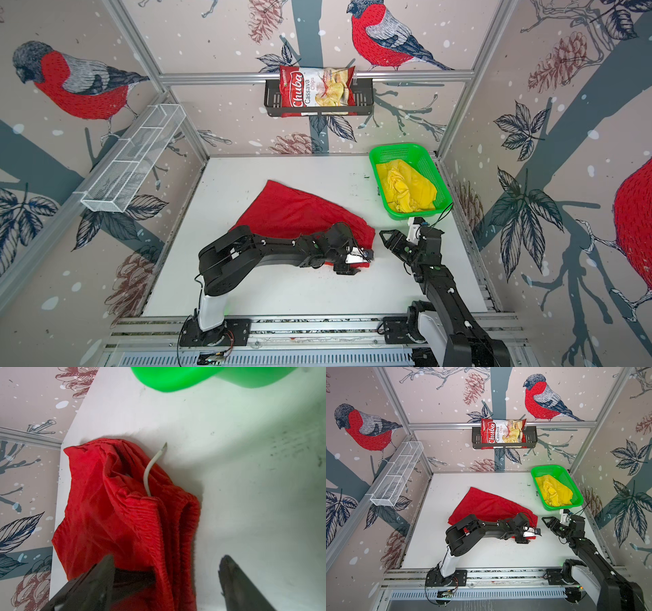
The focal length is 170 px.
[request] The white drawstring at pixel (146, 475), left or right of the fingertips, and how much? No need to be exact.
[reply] left: 2 cm
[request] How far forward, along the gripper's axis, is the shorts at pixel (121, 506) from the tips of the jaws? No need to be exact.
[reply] roughly 8 cm
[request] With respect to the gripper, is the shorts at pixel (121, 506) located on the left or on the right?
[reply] left
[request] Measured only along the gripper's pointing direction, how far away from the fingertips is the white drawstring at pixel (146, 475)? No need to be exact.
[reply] roughly 11 cm
